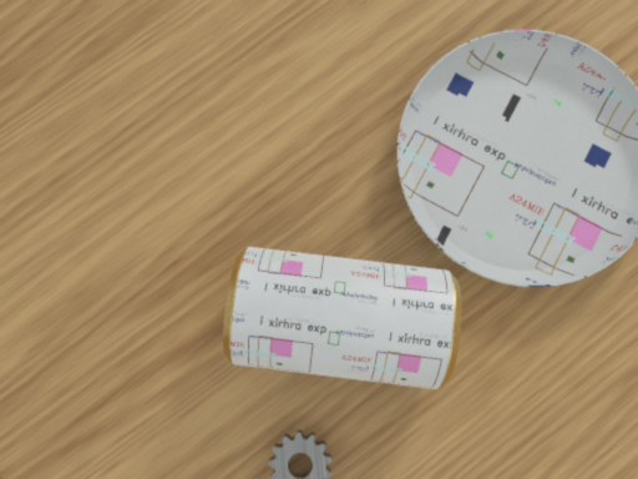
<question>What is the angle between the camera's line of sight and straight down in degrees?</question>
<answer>8</answer>
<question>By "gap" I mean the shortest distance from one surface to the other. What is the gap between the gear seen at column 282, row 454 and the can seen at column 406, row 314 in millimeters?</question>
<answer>38</answer>
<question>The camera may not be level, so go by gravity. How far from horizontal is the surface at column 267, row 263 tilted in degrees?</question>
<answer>44</answer>
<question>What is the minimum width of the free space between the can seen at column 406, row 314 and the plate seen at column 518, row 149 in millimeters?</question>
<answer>12</answer>
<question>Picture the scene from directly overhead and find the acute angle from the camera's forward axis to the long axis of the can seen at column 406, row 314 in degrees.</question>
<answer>82</answer>
